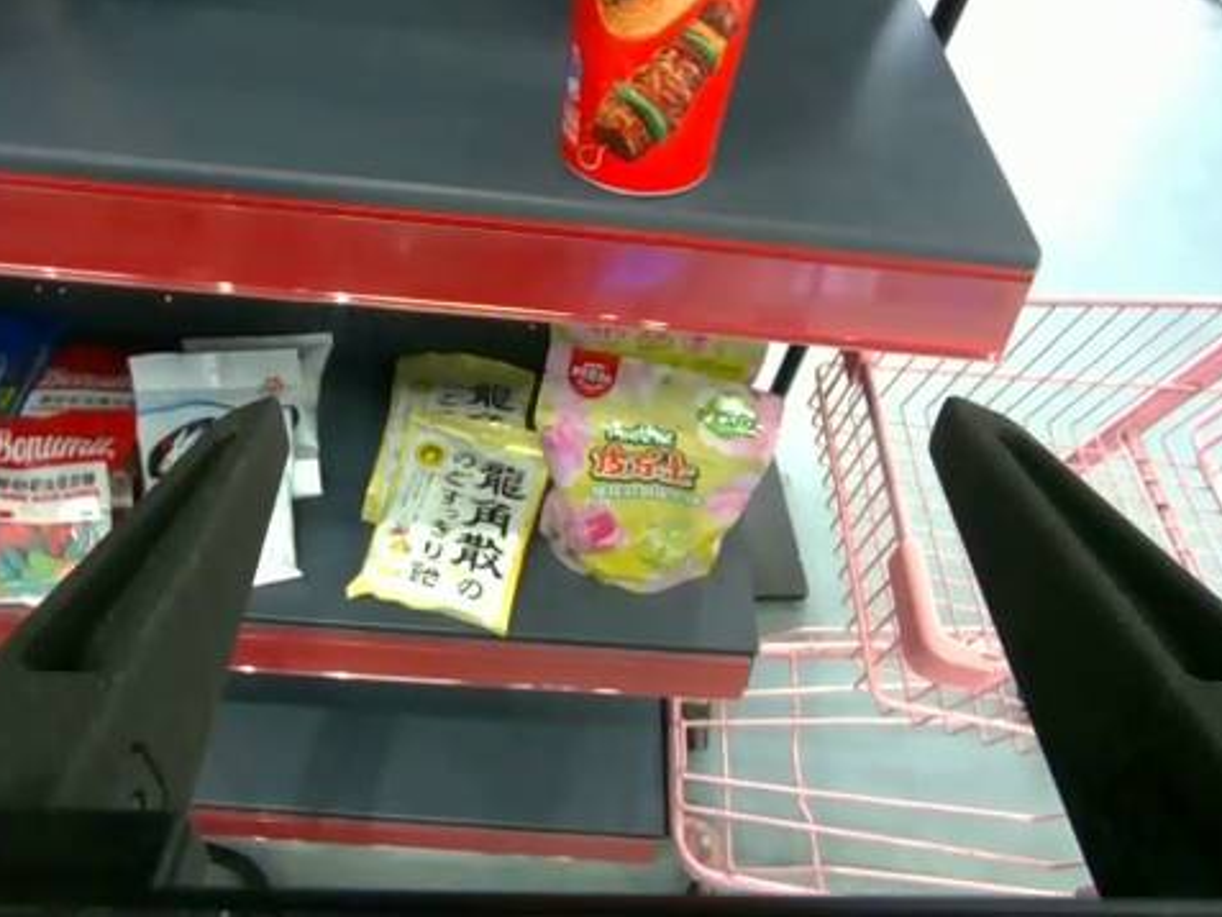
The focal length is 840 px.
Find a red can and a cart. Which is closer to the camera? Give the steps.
Red can: pixel (654, 42), depth ~ 28.8 cm
Cart: pixel (813, 800), depth ~ 111.2 cm
Compare the depths: 28.8 < 111.2
Answer: red can
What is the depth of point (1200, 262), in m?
2.014
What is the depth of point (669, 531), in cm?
64.6
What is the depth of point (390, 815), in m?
0.962
